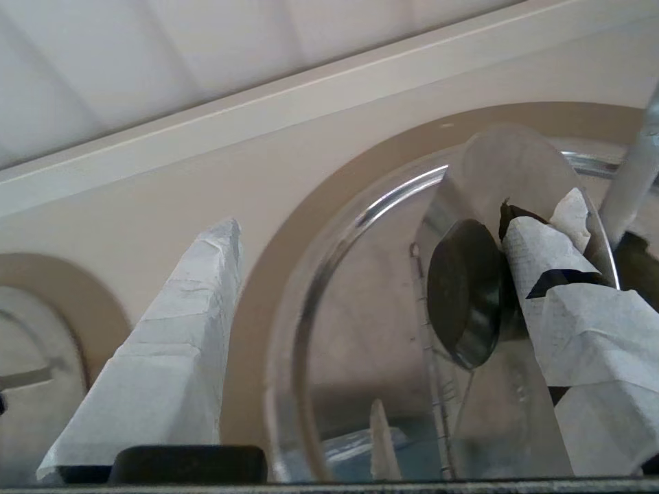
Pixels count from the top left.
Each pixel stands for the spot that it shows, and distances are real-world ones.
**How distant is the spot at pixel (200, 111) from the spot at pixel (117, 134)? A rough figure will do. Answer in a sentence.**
The vector from the spot at pixel (117, 134) to the spot at pixel (200, 111) has a length of 6 cm.

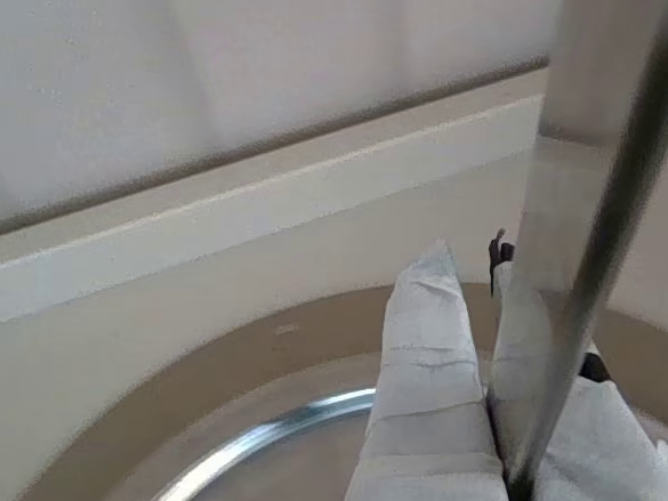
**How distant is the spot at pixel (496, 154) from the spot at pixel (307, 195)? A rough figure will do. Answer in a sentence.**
The vector from the spot at pixel (307, 195) to the spot at pixel (496, 154) has a length of 8 cm.

